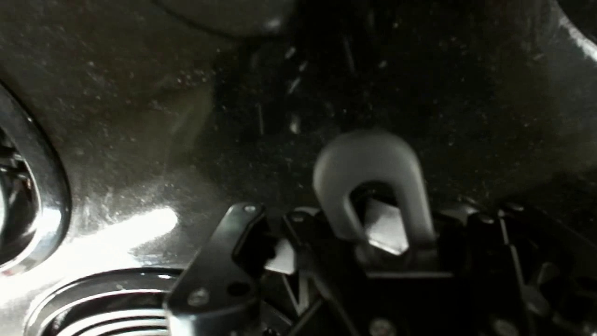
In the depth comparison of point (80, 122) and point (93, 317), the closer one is point (80, 122).
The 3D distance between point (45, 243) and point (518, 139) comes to 28 centimetres.
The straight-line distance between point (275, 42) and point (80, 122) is 11 centimetres.
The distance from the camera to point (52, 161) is 18 centimetres.
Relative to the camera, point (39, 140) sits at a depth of 17 centimetres.
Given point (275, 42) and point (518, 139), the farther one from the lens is point (518, 139).
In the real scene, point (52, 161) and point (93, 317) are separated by 12 centimetres, point to point.
